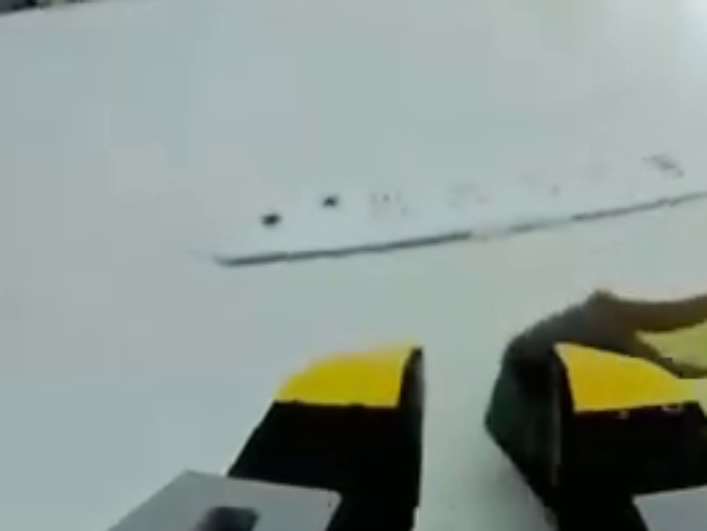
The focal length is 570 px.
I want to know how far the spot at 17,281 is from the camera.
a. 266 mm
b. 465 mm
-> a.
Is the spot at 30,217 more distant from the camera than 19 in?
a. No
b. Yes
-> a.
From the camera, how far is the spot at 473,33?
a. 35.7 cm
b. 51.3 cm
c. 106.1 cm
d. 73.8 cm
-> b.
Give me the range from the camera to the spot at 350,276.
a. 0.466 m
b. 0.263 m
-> b.
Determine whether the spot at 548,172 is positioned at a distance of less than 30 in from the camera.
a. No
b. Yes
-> b.
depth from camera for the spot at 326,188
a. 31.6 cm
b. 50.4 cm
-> a.
